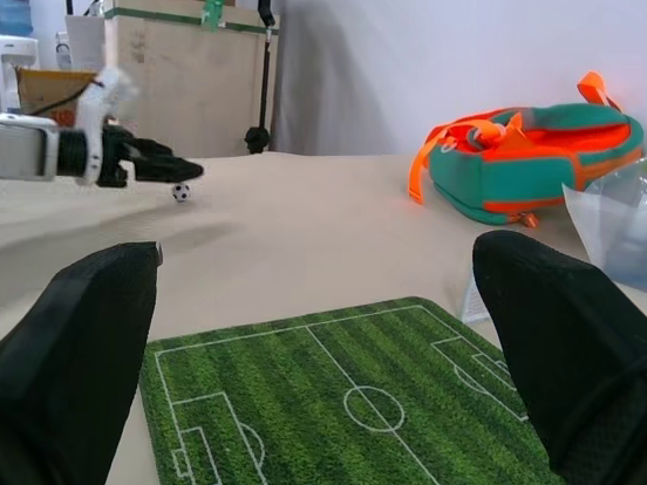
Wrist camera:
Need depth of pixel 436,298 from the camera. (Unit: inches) About 15.4 in.
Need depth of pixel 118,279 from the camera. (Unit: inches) About 3.1 in.
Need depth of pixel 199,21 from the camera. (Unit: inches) About 45.7 in.
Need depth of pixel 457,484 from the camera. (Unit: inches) About 8.5 in.
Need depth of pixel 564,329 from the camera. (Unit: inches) About 2.8 in.
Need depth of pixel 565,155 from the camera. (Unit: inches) About 22.3 in.
